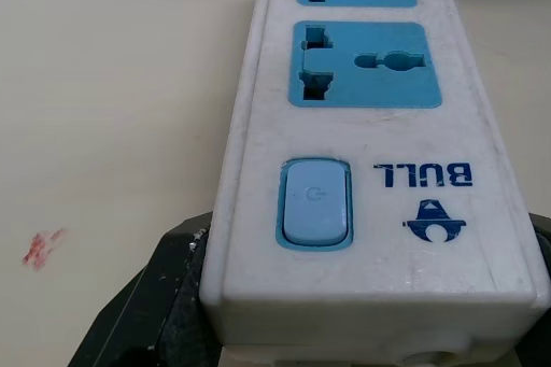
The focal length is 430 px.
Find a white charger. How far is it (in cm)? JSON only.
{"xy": [371, 240], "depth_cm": 7.0}
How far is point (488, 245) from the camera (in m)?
0.07
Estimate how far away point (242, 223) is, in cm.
7.2
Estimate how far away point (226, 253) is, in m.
0.07
